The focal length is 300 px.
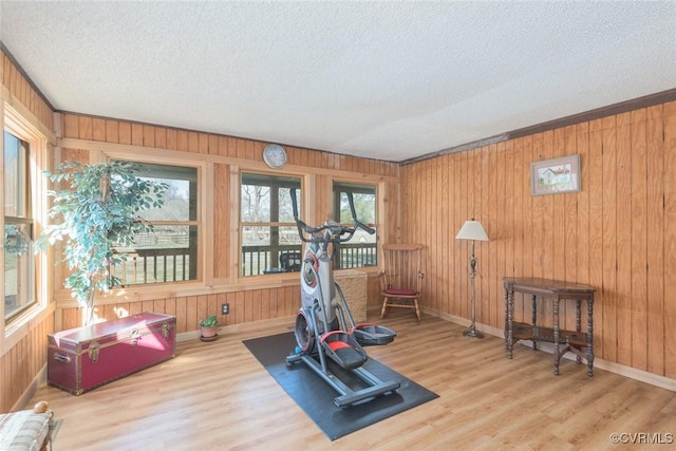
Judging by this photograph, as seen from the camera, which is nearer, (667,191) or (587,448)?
(587,448)

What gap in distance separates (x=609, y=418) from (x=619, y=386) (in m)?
0.67

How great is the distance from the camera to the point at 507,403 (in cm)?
230

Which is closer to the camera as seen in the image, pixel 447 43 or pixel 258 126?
pixel 447 43

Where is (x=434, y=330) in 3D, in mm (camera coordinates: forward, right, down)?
(4004, 1293, 1399)

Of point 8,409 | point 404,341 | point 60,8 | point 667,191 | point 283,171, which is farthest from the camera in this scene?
point 283,171

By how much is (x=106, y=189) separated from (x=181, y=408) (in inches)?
78.3

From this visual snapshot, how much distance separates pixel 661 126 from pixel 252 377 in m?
4.21

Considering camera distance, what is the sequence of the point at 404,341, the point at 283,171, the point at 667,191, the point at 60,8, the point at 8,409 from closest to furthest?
the point at 60,8 < the point at 8,409 < the point at 667,191 < the point at 404,341 < the point at 283,171

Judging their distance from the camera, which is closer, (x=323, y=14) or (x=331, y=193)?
(x=323, y=14)

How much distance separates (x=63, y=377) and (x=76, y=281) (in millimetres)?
785

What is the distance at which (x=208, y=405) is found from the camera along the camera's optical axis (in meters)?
2.27

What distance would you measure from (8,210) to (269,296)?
267 centimetres

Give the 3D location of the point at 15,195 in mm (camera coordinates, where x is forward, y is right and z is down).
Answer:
(2424, -2614, -240)

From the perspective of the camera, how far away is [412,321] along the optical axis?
14.3 ft

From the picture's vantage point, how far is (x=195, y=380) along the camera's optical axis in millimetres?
2637

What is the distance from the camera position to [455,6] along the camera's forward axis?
158cm

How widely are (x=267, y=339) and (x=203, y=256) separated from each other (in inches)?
51.3

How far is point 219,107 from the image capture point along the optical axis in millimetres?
2943

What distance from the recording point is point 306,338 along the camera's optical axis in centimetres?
304

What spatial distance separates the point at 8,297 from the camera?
7.47 feet

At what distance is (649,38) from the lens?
184 centimetres

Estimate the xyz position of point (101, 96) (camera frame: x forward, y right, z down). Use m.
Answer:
(2.70, -2.13, -1.16)
